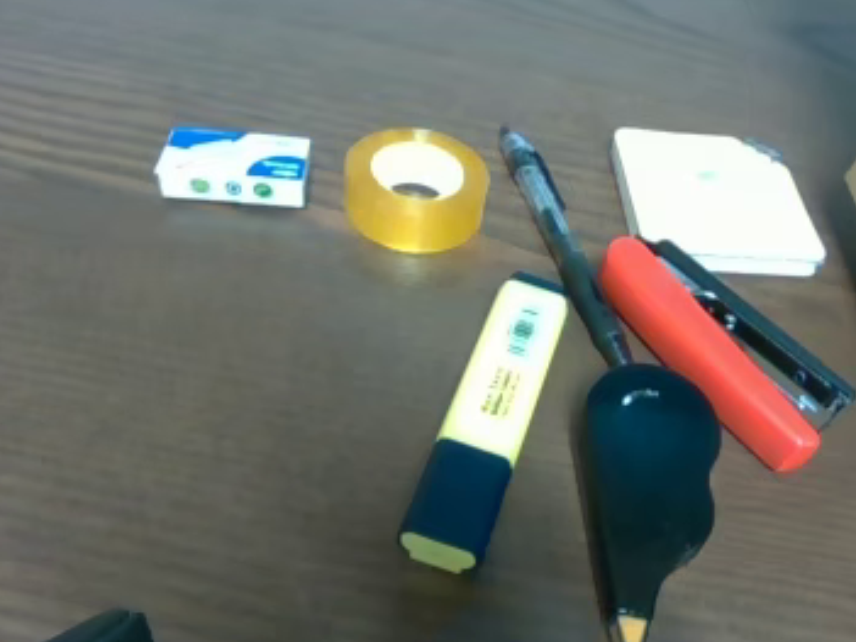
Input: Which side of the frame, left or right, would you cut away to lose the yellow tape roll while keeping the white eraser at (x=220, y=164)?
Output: Right
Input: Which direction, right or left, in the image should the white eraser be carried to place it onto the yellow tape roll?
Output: Right
